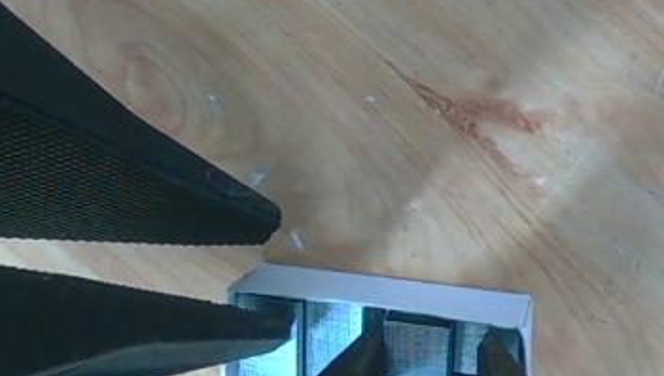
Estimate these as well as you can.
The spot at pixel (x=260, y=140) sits 15.9 centimeters from the camera.
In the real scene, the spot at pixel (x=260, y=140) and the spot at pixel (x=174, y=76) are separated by 2.0 centimeters, point to point.
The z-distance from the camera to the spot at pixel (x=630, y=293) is 14.3 centimeters.
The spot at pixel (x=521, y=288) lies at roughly 14.9 centimeters from the camera.
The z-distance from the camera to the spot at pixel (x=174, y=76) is 16.1 centimeters.
